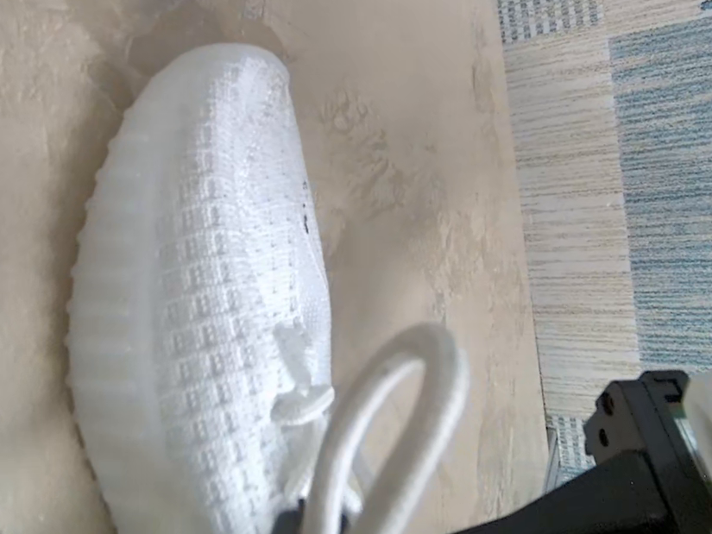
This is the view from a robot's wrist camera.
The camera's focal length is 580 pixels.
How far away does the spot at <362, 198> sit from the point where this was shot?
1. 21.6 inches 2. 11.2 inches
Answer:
2
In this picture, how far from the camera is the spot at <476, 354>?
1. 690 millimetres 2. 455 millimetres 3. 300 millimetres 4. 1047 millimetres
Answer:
2
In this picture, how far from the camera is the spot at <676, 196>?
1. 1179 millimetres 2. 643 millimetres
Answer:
2
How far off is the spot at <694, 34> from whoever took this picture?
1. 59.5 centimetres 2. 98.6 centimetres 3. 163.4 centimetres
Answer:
1
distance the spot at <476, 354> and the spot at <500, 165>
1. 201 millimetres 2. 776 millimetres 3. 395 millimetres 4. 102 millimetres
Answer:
1
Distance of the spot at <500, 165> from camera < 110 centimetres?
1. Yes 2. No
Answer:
1
